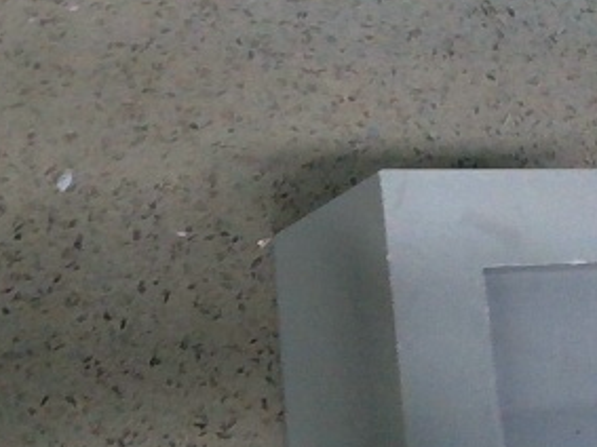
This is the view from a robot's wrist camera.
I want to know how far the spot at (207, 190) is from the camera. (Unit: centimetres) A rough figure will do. 24 centimetres
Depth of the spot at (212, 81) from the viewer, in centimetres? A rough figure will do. 24 centimetres
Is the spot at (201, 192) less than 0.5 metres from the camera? Yes
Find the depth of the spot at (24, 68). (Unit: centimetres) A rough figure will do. 23 centimetres
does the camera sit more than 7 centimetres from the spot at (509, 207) Yes
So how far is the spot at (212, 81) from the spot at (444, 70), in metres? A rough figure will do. 0.08 metres
